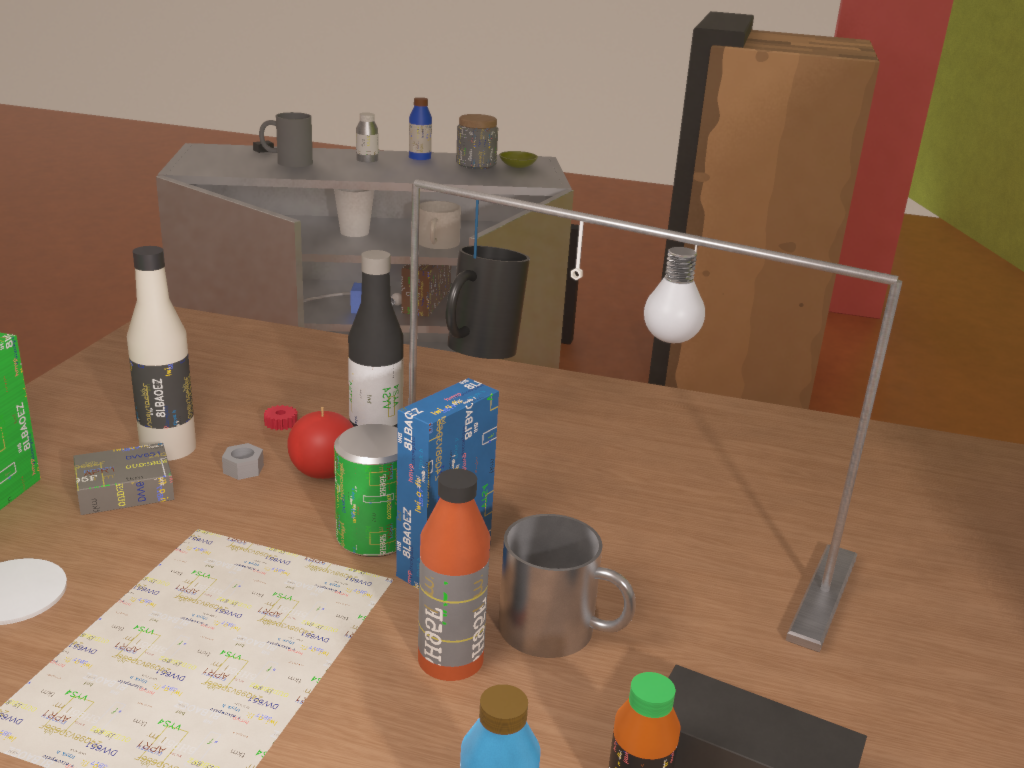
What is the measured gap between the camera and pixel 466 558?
2.577 feet

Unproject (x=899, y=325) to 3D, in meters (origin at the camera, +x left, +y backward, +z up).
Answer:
(-1.355, -3.578, 0.205)

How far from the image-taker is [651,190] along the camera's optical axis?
5.03 m

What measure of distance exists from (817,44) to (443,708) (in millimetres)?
2405

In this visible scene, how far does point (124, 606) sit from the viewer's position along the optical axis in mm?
897

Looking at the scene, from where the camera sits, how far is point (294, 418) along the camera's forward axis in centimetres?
120.2

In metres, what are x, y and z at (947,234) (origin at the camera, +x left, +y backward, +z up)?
(-1.970, -4.629, 0.676)

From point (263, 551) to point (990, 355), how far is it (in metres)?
3.02

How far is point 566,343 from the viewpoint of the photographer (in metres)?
3.26

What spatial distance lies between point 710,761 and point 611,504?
0.39 meters

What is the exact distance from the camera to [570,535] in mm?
905

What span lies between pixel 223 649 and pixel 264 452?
0.33 m

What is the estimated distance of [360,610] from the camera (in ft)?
2.99

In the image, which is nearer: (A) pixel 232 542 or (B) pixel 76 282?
(A) pixel 232 542

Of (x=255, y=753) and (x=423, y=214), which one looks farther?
(x=423, y=214)

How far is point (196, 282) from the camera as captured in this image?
1.97m

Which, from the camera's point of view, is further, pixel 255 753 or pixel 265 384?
pixel 265 384

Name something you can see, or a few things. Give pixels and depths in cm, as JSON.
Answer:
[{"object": "bulb", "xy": [676, 300], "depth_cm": 89.3}, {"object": "bottle", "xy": [646, 725], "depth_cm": 68.6}]
